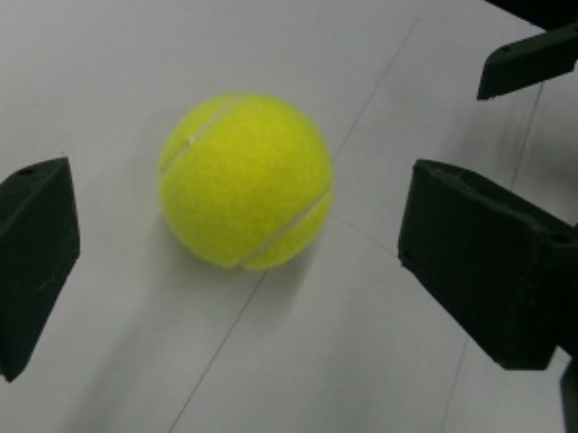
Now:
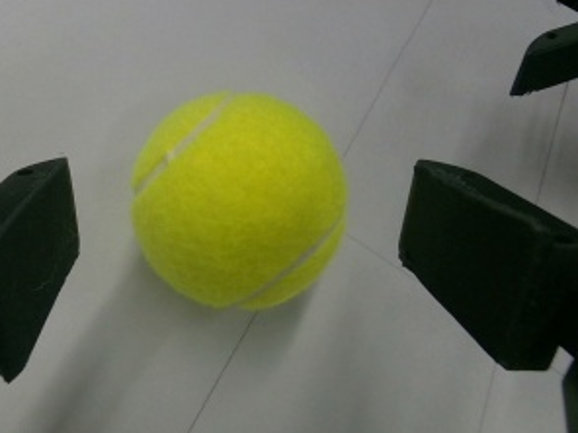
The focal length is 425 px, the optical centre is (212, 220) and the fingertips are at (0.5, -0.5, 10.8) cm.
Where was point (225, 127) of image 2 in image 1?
[234, 117]
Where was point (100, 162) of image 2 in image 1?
[128, 157]
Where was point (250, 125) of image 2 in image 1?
[254, 115]
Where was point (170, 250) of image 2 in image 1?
[192, 213]
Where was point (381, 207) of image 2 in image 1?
[370, 196]
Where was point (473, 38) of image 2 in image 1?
[454, 54]
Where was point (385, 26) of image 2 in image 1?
[374, 45]
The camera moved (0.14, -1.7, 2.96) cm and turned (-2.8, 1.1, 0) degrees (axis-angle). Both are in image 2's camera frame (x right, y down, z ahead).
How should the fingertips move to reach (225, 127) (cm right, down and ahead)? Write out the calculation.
Same point in image 1: (234, 117)
Lens distortion: small
Without the rotation = (234, 117) rotated by (2.8, -1.1, 0) degrees = (226, 95)
Disparity in y = 95 - 127 = -32 px
Pixels from centre = 95 - 220 = -125 px
Depth = (focal length × move down - pixels from centre × move ahead) / disparity = (425 × (-1.7) - (-125) × 2.96) / (-32) = (-722.5 - (-370)) / (-32) = -352.5 / (-32) = 11.0 cm
Right of the camera = (x - centre x) × depth / focal length = (225 - 212) × 11.0 / 425 = 0.3 cm
Down from the camera = (y - centre y) × depth / focal length = (127 - 220) × 11.0 / 425 = -2.4 cm
Offset = (right, down, depth) - fingertips = (0.3, -2.4, 11.0) - (0.5, -0.5, 10.8) = (-0.2, -1.9, 0.2) cm
If I closed now, would that point be between the fingertips? maybe
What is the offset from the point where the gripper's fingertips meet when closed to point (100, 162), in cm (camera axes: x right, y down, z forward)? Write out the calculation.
Same point in image 1: (128, 157)
Lens distortion: small
Without the rotation = (128, 157) rotated by (2.8, -1.1, 0) degrees = (119, 135)
Disparity in y = 135 - 162 = -27 px
Pixels from centre = 135 - 220 = -85 px
Depth = (focal length × move down - pixels from centre × move ahead) / disparity = (425 × (-1.7) - (-85) × 2.96) / (-27) = (-722.5 - (-251.6)) / (-27) = -470.9 / (-27) = 17.4 cm
Right of the camera = (x - centre x) × depth / focal length = (100 - 212) × 17.4 / 425 = -4.6 cm
Down from the camera = (y - centre y) × depth / focal length = (162 - 220) × 17.4 / 425 = -2.4 cm
Offset = (right, down, depth) - fingertips = (-4.6, -2.4, 17.4) - (0.5, -0.5, 10.8) = (-5.1, -1.9, 6.6) cm
If I closed now, would that point be between the fingertips? no
